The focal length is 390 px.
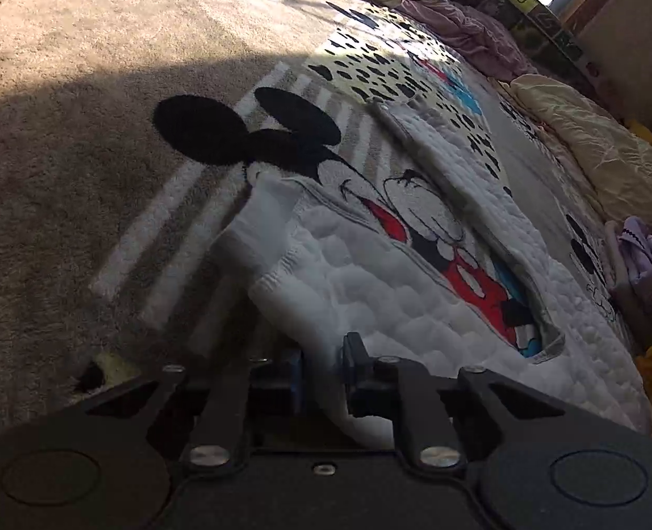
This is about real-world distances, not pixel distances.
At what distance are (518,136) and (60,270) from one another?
2.929 ft

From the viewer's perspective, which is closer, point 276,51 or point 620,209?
point 276,51

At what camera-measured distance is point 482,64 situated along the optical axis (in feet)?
3.690

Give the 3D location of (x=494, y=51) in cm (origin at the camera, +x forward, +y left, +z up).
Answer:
(113.1, -59.6, 74.6)

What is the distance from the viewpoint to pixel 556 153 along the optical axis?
3.064 ft

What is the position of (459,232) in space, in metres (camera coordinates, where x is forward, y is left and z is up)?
(0.318, -0.114, 0.028)

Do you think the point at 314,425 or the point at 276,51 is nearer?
the point at 314,425

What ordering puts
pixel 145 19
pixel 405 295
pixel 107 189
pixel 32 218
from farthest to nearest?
pixel 145 19 > pixel 405 295 > pixel 107 189 > pixel 32 218

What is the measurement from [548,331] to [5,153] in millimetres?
394

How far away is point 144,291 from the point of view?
0.482 ft

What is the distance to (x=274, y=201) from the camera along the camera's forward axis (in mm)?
188

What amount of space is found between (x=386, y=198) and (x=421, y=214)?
0.035 metres

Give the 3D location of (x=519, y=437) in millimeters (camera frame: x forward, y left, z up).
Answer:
(62, -36, -33)

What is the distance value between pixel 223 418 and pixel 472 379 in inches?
2.27

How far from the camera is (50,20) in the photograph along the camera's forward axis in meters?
0.200

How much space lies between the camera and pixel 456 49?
108.7cm

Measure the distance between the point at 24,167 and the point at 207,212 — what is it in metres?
0.098

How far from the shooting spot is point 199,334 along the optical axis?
151 mm

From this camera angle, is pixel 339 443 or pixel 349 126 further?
pixel 349 126

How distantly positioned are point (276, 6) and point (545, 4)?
161.8 centimetres

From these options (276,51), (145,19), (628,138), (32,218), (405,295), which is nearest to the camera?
(32,218)

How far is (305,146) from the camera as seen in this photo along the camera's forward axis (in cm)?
26.5

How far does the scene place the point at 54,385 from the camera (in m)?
0.107
